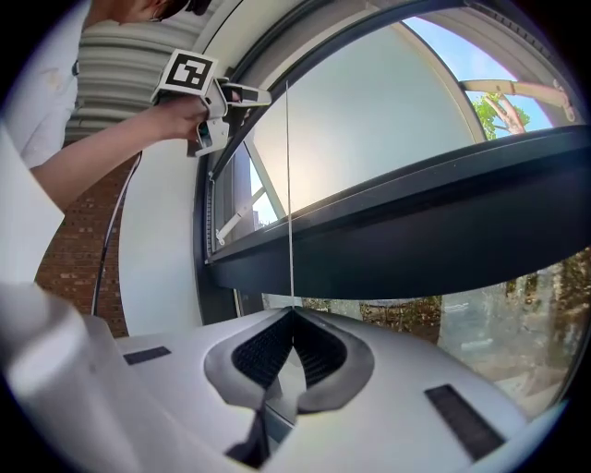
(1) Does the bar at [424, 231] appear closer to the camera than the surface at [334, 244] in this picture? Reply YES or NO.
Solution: YES.
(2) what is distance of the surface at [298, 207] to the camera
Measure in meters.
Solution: 0.577
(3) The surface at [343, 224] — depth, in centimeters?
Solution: 11.8
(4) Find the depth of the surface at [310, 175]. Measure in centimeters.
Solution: 49.5
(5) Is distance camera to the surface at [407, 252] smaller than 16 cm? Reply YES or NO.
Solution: YES.
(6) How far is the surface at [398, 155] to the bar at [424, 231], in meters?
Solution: 0.393
